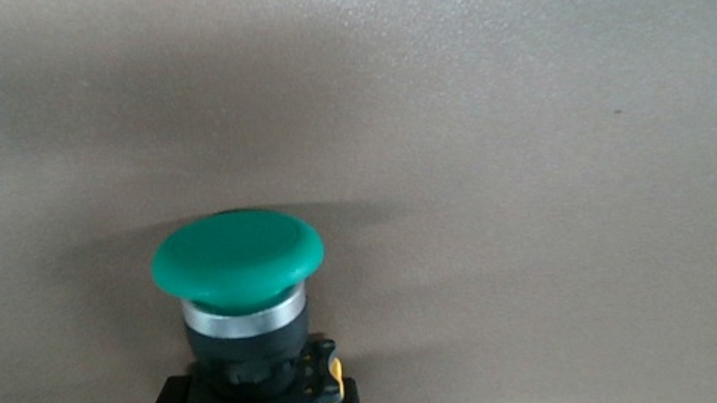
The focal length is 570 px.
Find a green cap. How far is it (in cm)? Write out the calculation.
Location: (230, 262)
Endpoints: (152, 262), (320, 262)
Span in pixels = 320 - 152 = 168 px
True span ~ 3.8 cm
Distance from the camera = focal length * true span / span in pixels = 570 * 3.8 / 168 = 12.9 cm
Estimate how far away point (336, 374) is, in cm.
14.3
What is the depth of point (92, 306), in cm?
15.2
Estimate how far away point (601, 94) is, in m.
0.139
